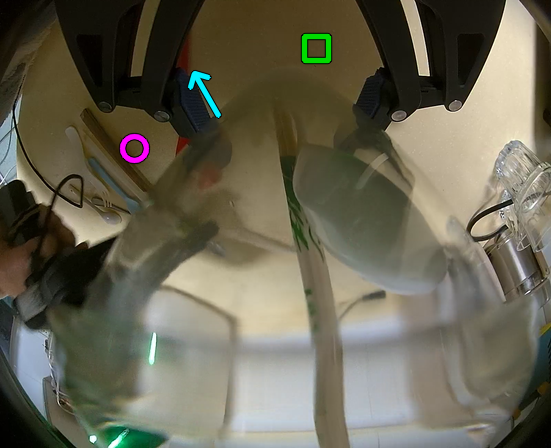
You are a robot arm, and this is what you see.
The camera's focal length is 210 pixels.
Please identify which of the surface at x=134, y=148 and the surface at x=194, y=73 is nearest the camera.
surface at x=194, y=73
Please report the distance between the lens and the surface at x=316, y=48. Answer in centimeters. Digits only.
9.9
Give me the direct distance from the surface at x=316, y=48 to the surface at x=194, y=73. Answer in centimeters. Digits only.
8.0
